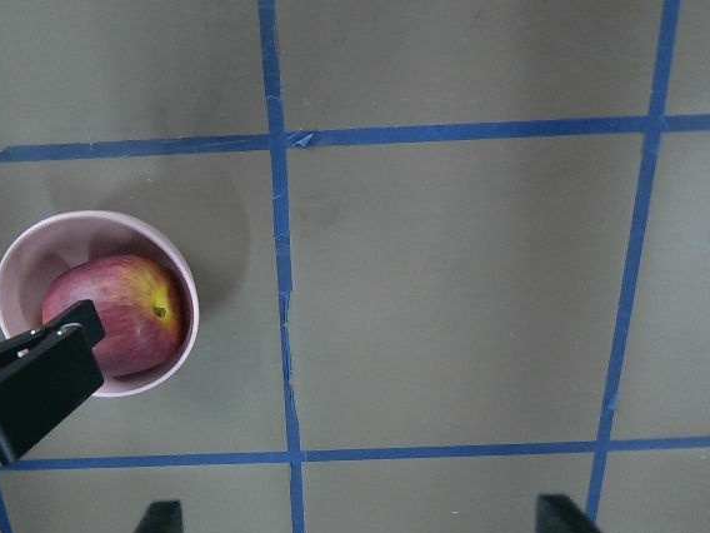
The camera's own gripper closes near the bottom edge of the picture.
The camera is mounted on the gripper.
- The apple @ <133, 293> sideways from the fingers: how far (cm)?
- left by 12.0 centimeters
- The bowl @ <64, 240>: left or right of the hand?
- left
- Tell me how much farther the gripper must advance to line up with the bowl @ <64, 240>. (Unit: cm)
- ~21.3 centimeters
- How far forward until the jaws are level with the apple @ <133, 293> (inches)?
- ~7.4 inches
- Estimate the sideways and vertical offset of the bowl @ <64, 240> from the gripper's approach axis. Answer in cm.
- left by 17.0 centimeters, up by 7.5 centimeters
